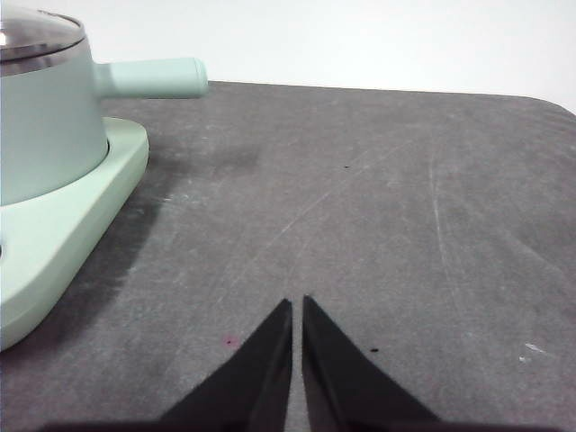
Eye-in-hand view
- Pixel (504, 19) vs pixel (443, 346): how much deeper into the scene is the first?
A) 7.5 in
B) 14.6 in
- B) 14.6 in
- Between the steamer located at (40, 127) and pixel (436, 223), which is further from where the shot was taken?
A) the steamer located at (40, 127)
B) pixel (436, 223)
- B) pixel (436, 223)
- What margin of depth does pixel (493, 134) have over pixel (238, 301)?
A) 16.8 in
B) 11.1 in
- B) 11.1 in
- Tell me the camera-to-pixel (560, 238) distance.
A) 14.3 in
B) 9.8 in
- A) 14.3 in
